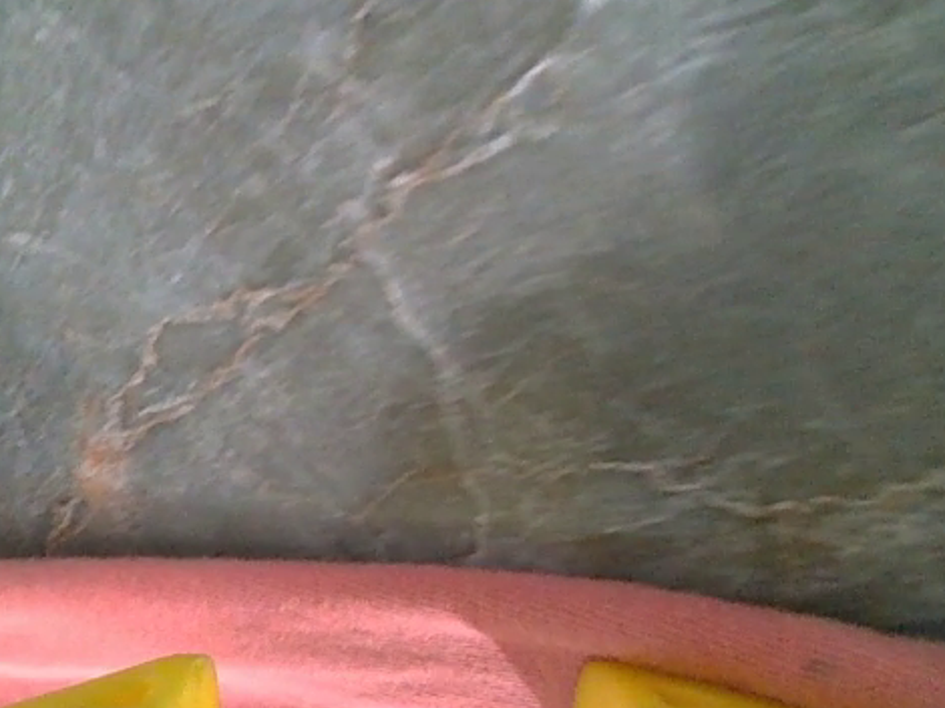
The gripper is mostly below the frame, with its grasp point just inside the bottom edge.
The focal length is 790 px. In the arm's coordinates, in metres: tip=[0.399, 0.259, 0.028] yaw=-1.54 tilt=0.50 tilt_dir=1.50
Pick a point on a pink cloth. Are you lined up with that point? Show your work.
Pink cloth: at (399, 696)
Spot straight below the gripper: (429, 663)
Offset right in the image ≈ -0.005 m
Offset up in the image ≈ -0.008 m
Image right, in the arm's axes = (cos(yaw), sin(yaw)) = (cos(-1.54), sin(-1.54)) = (0.031, -1.000)
Image up, in the arm's axes = (-sin(yaw), cos(yaw)) = (1.000, 0.031)
Move = offset right × image right + offset up × image up = -0.005 × (0.031, -1.000) + (-0.008) × (1.000, 0.031) = (-0.008, 0.005) m
Target = tip + move = (0.399, 0.259) + (-0.008, 0.005) = (0.391, 0.264) m
Length of the move = √((-0.008)² + 0.005²) = 0.009 m
Lined up (within 0.02 m)? 0.009 < 0.02, so yes
